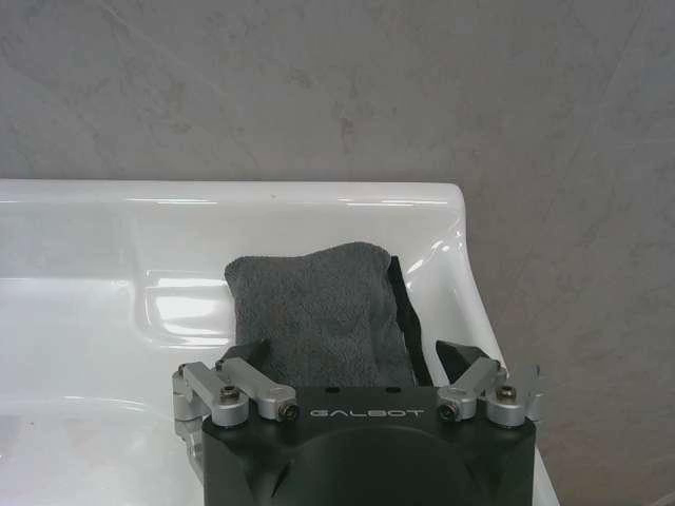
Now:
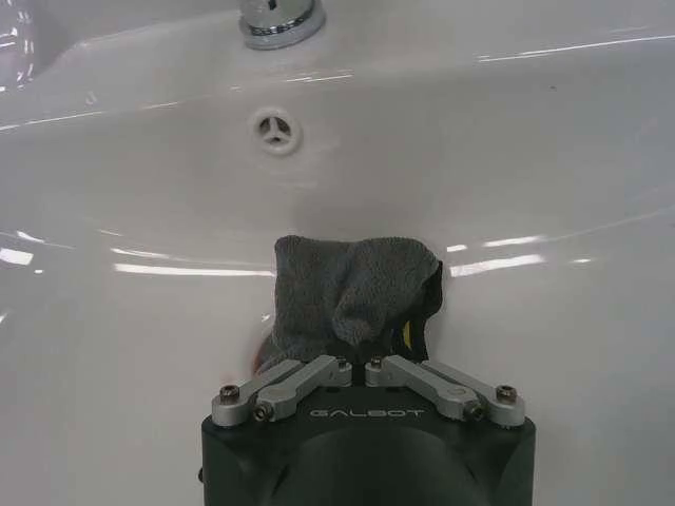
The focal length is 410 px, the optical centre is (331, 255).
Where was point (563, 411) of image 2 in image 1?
out of view
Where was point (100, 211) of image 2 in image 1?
out of view
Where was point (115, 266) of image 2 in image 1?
out of view
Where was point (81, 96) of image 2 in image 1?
out of view
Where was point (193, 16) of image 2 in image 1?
out of view
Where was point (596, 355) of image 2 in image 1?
out of view
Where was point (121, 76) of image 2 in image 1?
out of view
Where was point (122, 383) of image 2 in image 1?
out of view
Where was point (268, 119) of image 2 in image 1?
out of view
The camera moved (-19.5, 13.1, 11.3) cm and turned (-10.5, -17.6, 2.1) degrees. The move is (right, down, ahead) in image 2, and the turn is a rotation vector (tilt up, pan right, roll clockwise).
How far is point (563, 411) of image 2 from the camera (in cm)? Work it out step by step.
Same point in image 1: out of view, so can't triangulate
Estimated depth ≈ 20.4 cm
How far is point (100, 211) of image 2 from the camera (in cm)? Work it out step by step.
Same point in image 1: out of view, so can't triangulate
Estimated depth ≈ 26.9 cm
